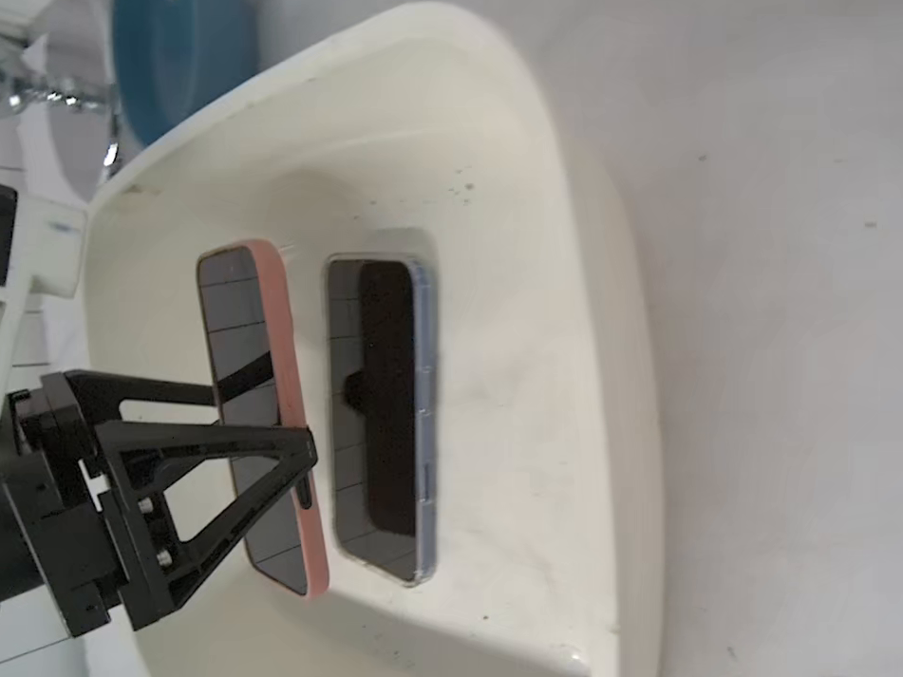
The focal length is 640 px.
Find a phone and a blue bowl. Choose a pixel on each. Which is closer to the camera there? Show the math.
Phone: at (383, 301), depth ≈ 30.0 cm
Blue bowl: at (167, 80), depth ≈ 39.4 cm
Depths: 30.0 < 39.4
Closer: phone
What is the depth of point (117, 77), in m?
0.391
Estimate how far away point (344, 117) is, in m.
0.245
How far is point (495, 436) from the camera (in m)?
0.279
